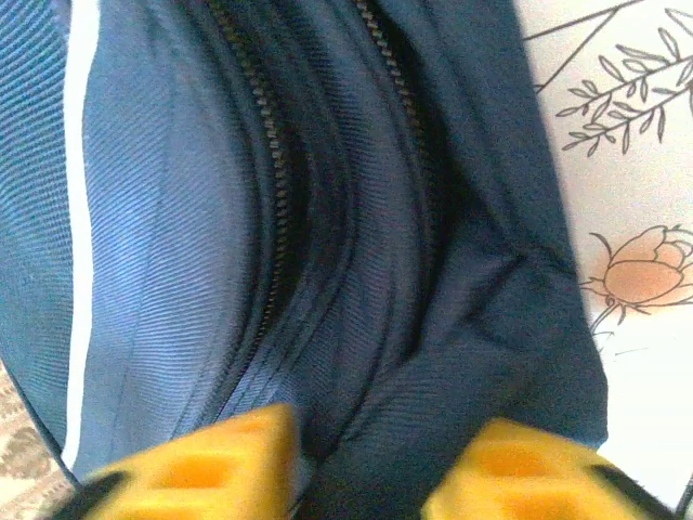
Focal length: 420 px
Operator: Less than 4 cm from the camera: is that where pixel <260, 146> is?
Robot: no
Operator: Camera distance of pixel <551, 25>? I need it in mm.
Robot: ~80 mm
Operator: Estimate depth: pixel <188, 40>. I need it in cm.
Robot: ~6.9 cm
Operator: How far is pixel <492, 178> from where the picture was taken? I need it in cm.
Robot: ~8.2 cm
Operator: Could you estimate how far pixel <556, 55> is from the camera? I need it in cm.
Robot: ~8.1 cm
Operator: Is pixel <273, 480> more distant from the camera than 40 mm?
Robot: yes
